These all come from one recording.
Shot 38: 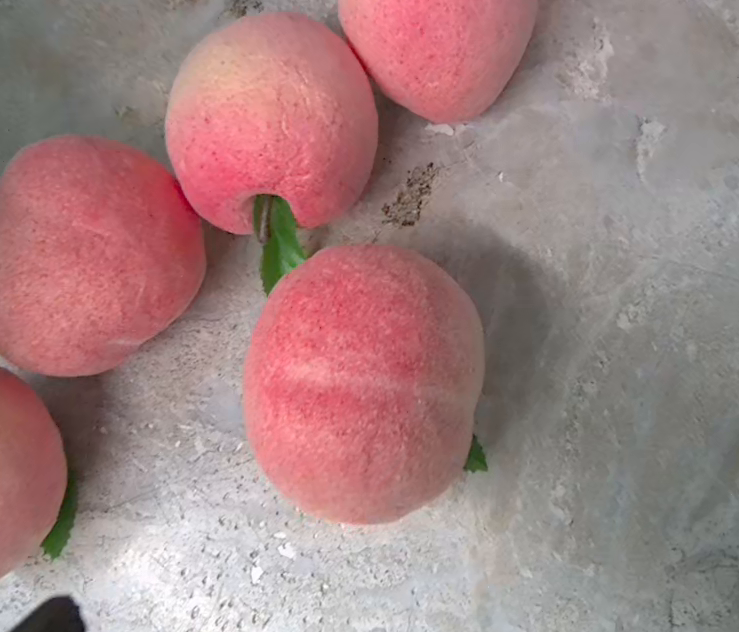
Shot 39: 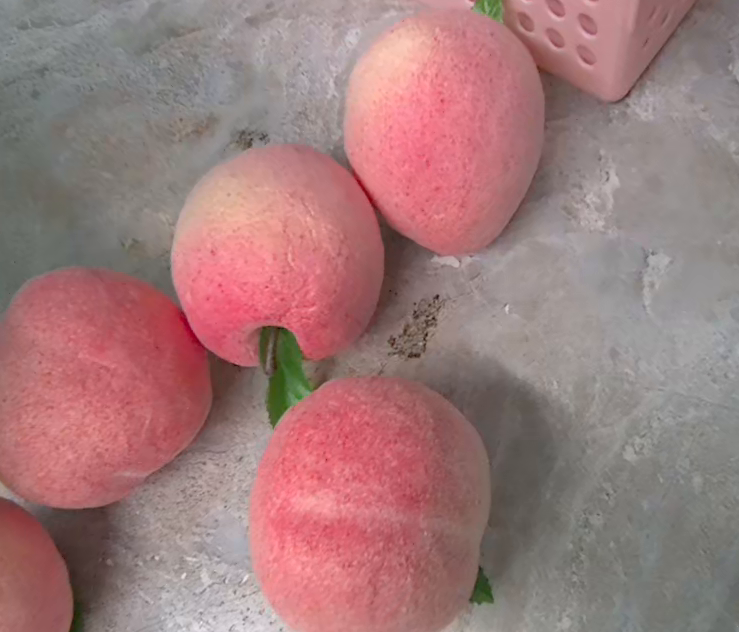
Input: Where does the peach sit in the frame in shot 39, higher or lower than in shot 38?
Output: lower
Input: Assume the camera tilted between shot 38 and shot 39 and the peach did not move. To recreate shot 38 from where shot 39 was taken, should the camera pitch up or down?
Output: down
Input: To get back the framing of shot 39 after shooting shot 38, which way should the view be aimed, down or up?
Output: up
